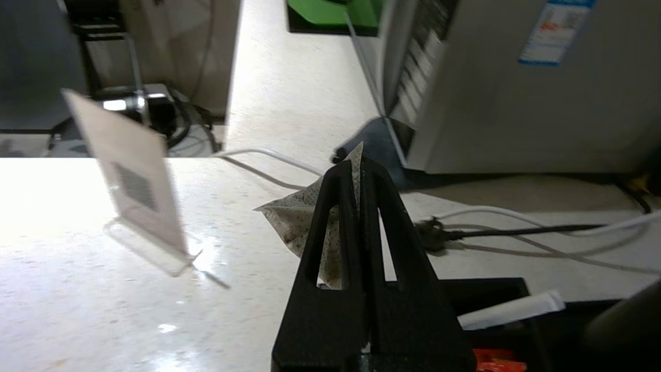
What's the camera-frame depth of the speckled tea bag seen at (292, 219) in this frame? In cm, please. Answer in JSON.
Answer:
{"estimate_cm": 12.9}
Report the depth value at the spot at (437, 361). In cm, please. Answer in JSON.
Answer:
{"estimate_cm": 6.5}
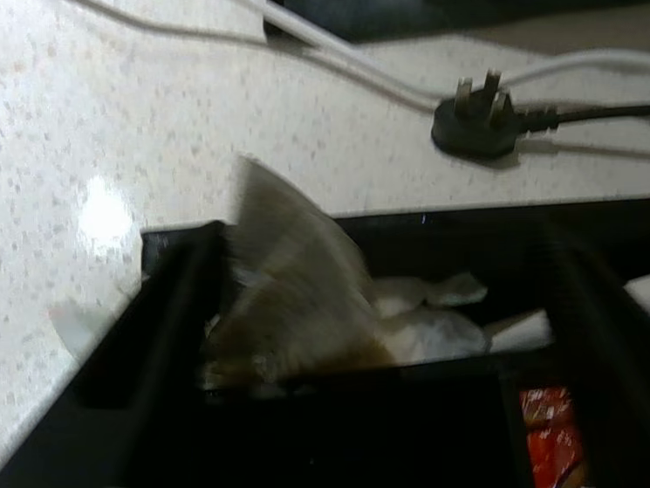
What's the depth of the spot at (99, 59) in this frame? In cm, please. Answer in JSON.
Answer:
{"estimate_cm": 27.7}
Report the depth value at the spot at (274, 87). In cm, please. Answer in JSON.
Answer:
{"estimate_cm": 27.8}
